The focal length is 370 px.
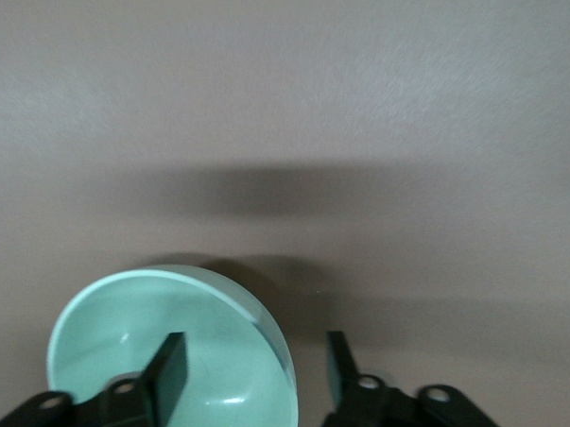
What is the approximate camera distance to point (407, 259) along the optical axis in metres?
0.205

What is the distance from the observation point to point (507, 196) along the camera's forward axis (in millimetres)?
189

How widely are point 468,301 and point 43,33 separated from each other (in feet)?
0.959

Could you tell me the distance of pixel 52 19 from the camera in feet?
0.695

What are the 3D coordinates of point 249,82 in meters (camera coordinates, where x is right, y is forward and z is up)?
(-0.020, 0.200, 0.072)

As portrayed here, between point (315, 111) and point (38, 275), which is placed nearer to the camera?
point (315, 111)

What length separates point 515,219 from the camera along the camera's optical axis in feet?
0.626

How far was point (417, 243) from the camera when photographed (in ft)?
0.662

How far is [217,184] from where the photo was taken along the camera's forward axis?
0.705 feet

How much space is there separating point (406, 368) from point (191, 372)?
137 millimetres

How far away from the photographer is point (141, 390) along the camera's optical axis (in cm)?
11.2

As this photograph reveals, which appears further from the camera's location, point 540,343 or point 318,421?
point 318,421

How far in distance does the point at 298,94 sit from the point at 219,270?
0.373 feet

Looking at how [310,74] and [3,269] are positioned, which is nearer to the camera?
[310,74]

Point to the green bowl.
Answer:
(157, 334)

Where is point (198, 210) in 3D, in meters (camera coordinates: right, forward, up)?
(-0.052, 0.220, 0.002)

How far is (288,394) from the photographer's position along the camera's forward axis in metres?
0.192

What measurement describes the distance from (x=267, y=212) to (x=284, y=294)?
0.051 m
